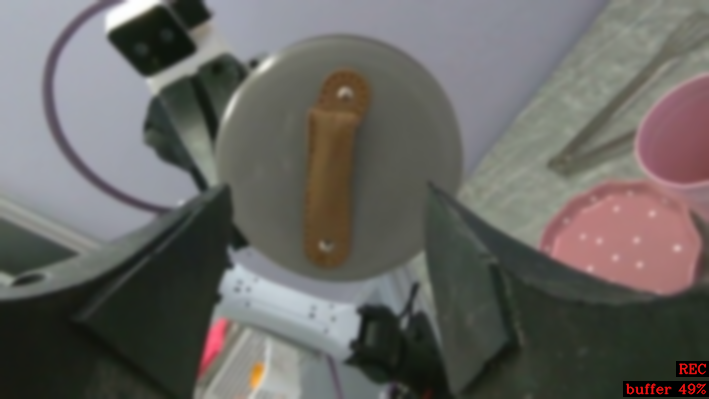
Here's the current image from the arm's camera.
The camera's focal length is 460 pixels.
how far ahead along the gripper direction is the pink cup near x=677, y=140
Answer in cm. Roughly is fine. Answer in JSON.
{"value_cm": 18}
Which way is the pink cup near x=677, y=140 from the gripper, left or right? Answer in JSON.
{"value": "right"}
